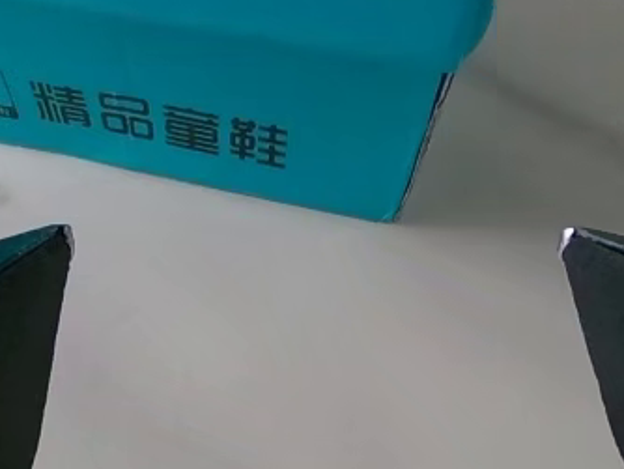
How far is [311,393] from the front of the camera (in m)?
0.17

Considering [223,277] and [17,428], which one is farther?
[223,277]

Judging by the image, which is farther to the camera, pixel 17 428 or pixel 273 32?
pixel 273 32

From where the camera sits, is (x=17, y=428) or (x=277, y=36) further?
(x=277, y=36)

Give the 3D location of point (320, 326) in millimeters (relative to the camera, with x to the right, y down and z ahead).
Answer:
(2, 22, 179)

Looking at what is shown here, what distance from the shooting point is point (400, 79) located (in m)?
0.16

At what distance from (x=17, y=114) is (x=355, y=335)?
0.351 ft

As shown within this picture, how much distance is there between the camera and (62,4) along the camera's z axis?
0.16m

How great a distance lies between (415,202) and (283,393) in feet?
0.22

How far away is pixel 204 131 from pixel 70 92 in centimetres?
3.6

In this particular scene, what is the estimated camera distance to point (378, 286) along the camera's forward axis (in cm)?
18.7

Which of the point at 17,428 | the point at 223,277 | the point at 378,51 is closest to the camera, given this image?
the point at 17,428

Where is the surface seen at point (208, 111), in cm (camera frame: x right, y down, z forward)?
(-2.5, -3.0, 17.8)

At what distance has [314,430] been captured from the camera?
16.1 centimetres

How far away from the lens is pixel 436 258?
0.19 meters

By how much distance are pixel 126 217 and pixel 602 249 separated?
132mm

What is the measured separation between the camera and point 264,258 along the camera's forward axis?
0.626ft

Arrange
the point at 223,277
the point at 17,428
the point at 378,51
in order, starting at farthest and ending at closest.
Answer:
1. the point at 223,277
2. the point at 378,51
3. the point at 17,428

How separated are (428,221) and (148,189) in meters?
0.08

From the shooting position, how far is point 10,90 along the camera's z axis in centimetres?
18.6

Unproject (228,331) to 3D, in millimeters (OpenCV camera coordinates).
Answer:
(-20, 23, 177)

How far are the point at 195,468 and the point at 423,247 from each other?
0.08 m

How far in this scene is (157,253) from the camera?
189 millimetres
